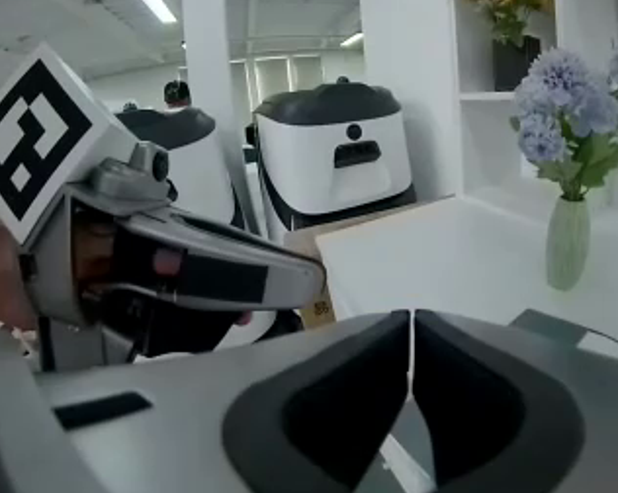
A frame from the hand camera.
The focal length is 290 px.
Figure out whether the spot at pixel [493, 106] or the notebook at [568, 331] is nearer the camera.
The notebook at [568, 331]
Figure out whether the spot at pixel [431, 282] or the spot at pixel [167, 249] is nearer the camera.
The spot at pixel [167, 249]
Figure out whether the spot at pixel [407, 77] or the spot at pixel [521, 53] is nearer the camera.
The spot at pixel [521, 53]
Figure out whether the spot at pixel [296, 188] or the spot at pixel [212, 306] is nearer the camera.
The spot at pixel [212, 306]
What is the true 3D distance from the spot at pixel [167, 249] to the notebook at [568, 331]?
Roughly 37.2 centimeters
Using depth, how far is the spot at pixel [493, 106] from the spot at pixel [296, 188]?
Roughly 65.4 centimeters
